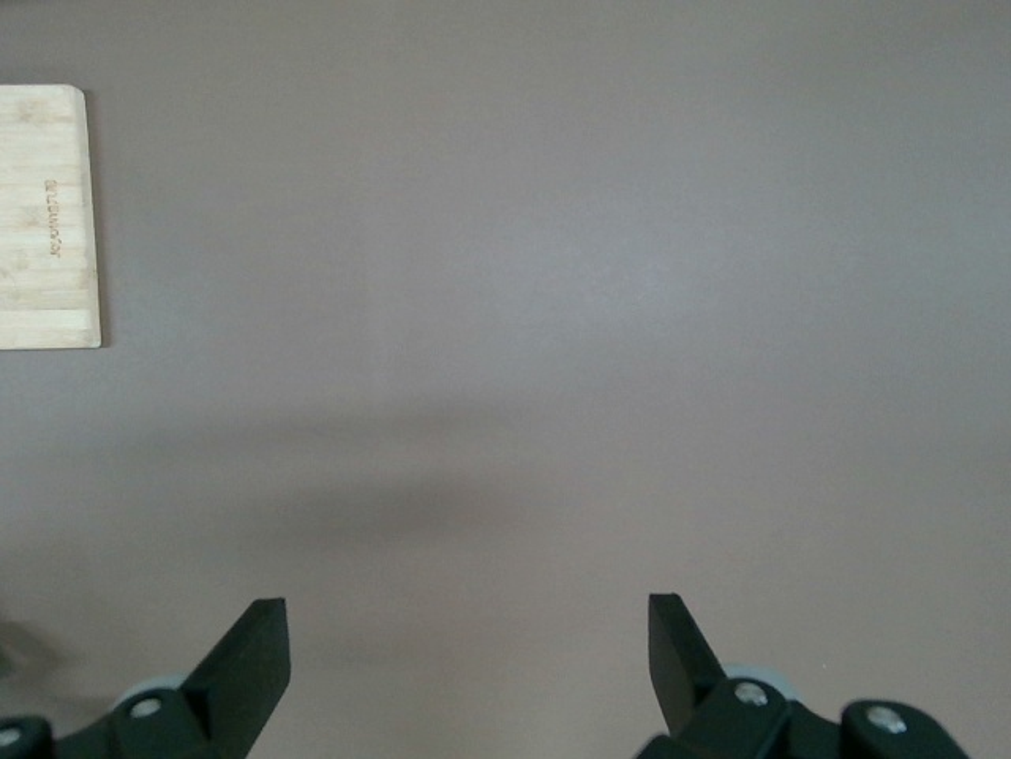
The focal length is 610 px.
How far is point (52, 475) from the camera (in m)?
0.585
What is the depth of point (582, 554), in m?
0.593
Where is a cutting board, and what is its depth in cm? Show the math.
Position in the image: (48, 217)
Opposite edges: (50, 86), (50, 347)
Size in pixels = 347 − 86 = 261 px
Actual size ≈ 23.7 cm
Depth = focal length × actual size ÷ size in pixels = 610 × 23.7 ÷ 261 = 55.4 cm
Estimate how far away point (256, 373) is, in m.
0.580
